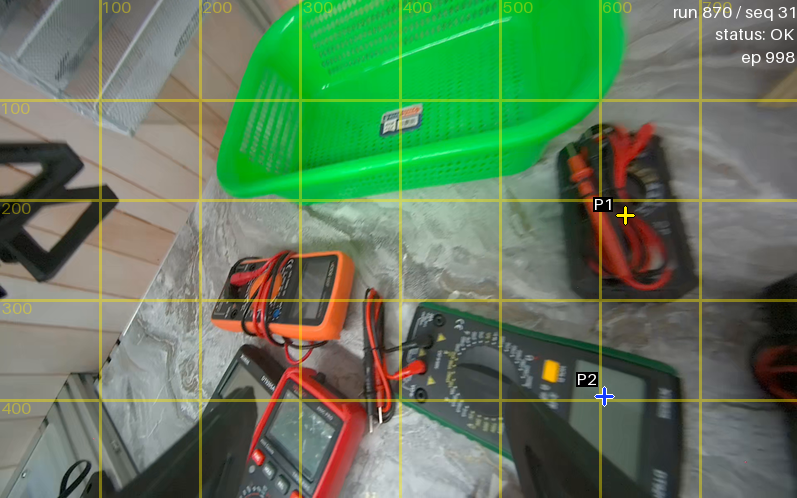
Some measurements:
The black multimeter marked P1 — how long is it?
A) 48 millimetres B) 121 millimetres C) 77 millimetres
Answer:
B
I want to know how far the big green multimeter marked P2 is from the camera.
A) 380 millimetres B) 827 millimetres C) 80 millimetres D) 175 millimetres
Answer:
D
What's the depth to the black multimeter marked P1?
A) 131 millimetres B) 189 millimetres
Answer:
B
